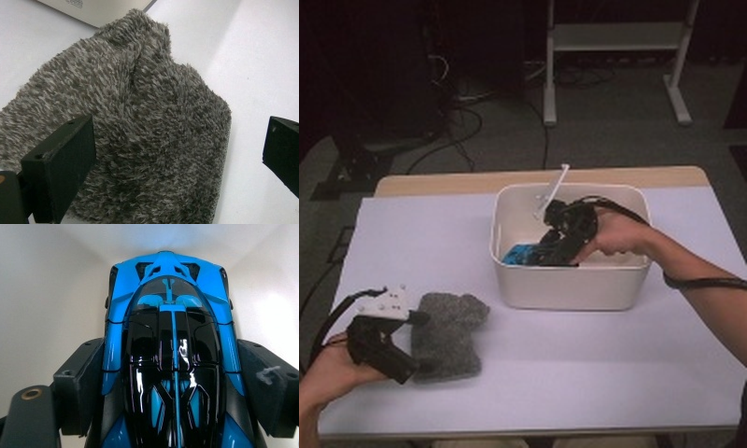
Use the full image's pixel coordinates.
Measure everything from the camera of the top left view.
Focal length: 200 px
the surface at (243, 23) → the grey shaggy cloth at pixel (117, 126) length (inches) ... 9
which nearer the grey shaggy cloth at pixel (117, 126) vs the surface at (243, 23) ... grey shaggy cloth at pixel (117, 126)
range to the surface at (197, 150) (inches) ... 5
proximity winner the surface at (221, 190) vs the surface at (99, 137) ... surface at (99, 137)
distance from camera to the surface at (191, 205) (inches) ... 5
